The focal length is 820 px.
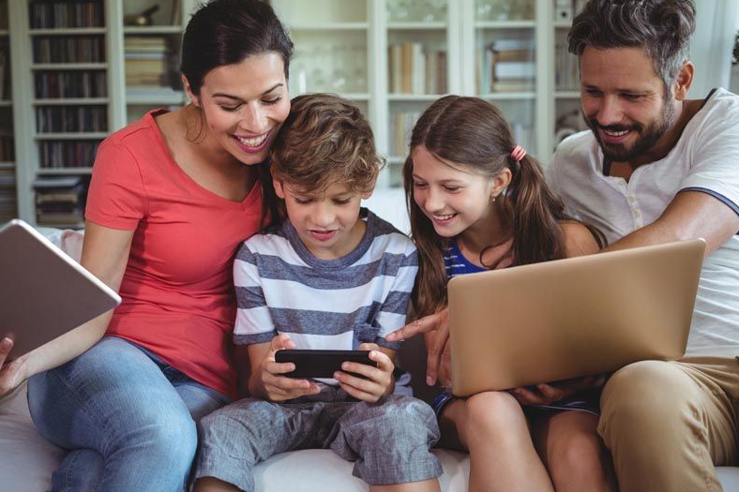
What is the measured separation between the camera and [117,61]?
404 cm

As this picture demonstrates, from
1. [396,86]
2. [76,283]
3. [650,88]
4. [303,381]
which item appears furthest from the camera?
[396,86]

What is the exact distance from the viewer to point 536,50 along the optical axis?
3.99 meters

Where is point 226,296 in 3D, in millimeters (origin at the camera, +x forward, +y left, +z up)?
(1531, 267, -95)

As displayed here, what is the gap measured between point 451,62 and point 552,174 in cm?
235

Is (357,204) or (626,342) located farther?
(357,204)

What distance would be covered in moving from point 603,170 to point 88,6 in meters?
3.20

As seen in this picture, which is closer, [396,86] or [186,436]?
[186,436]

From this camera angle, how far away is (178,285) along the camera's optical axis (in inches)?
58.2

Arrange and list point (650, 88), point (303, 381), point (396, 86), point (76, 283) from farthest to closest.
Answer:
point (396, 86), point (650, 88), point (303, 381), point (76, 283)

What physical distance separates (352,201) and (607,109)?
1.66 ft

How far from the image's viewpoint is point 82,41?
4.06 meters

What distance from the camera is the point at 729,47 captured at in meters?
2.93

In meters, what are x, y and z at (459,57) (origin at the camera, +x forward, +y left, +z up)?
(4.01, -0.44, 0.92)

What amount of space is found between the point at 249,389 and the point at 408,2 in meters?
3.02

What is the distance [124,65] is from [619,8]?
10.2 feet

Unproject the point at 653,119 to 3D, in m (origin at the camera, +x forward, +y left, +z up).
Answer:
(1.50, -0.52, 0.23)

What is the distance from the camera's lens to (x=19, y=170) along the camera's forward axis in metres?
4.09

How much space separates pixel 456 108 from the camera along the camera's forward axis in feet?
4.78

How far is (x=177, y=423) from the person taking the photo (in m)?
1.20

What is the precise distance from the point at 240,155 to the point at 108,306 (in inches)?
16.5

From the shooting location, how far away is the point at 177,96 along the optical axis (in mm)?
4094
